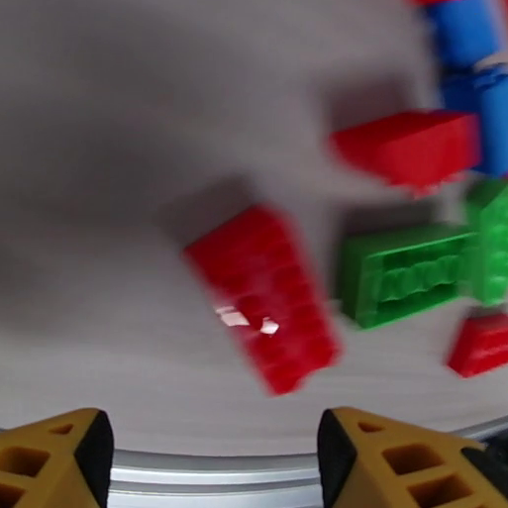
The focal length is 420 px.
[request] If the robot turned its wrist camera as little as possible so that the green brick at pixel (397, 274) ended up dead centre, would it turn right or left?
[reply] right
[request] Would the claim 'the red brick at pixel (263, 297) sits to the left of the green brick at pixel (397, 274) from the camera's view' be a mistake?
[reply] no
